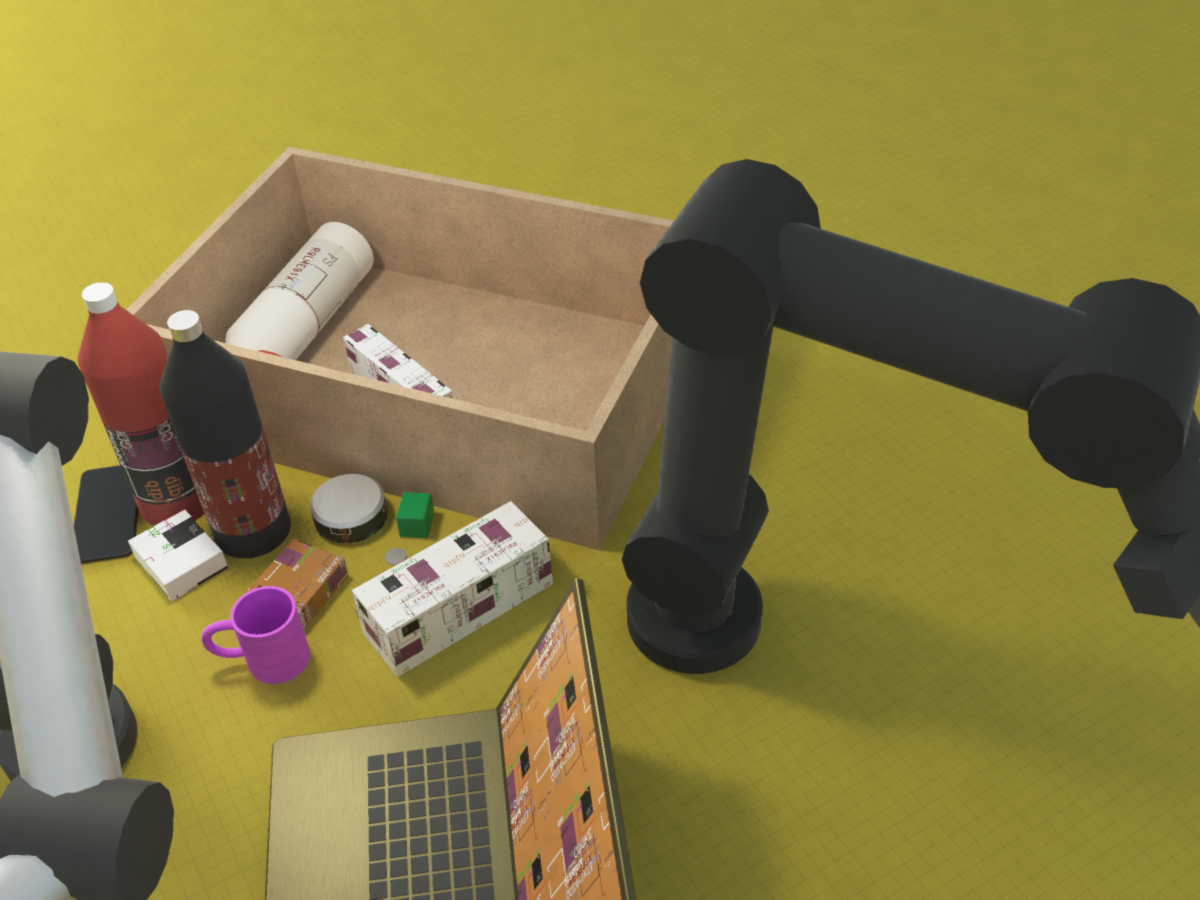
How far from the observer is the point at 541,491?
1.433 metres

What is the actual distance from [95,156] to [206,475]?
951 mm

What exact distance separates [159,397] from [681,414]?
0.601 metres

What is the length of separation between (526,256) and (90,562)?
665 mm

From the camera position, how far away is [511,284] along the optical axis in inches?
69.99

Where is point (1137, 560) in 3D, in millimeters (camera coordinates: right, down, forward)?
(414, 85, 1005)

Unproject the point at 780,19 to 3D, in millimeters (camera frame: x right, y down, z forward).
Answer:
(324, -773, 2342)

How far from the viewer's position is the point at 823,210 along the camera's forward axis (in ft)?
6.296

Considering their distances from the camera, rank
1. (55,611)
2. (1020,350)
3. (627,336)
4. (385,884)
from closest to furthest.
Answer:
(1020,350) → (55,611) → (385,884) → (627,336)

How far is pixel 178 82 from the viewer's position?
2.253m

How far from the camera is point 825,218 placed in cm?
190.5

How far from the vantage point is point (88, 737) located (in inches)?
40.74

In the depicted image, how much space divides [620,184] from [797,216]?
39.13 inches

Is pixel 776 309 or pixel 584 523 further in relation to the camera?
pixel 584 523

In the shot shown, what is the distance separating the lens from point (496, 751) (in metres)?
1.273

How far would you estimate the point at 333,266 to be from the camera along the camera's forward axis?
1.731 metres

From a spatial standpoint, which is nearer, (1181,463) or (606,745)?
(1181,463)
